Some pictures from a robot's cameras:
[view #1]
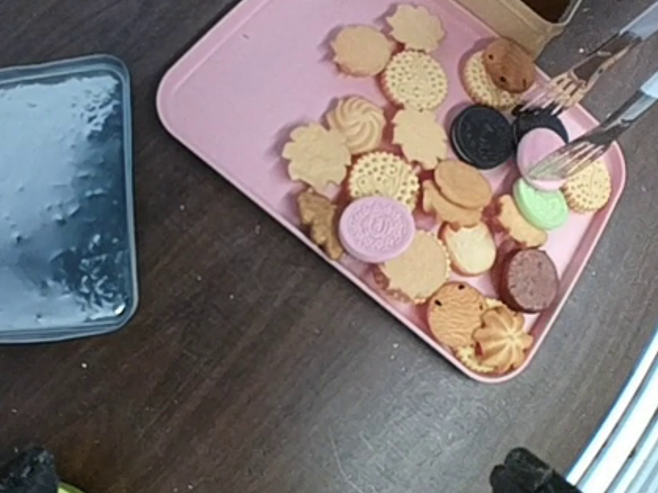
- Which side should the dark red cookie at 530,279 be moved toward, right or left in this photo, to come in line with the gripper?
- Left.
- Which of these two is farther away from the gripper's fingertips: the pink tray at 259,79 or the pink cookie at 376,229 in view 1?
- The pink tray.
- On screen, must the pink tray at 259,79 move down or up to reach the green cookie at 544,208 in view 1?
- Down.
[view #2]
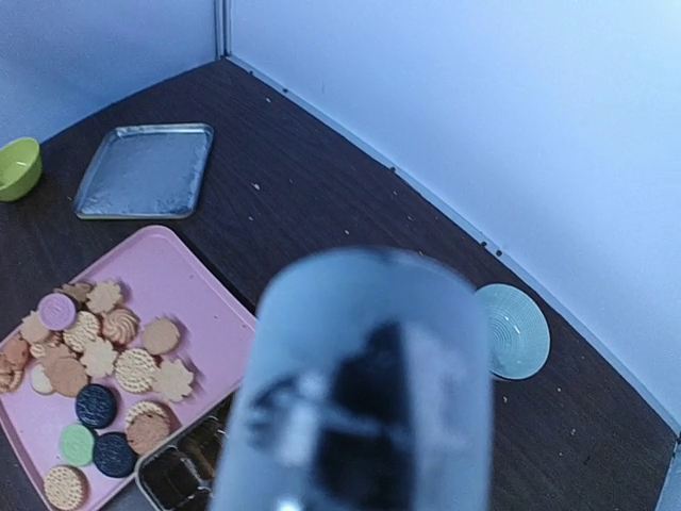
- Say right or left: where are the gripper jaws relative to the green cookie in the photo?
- Right.
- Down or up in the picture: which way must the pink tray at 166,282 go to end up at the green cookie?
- Down.
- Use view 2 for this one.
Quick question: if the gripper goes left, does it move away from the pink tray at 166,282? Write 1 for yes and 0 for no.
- 0
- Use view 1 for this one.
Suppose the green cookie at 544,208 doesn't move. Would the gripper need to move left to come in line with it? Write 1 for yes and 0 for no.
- 0
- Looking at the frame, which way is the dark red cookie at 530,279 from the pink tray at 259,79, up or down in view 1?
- Down.
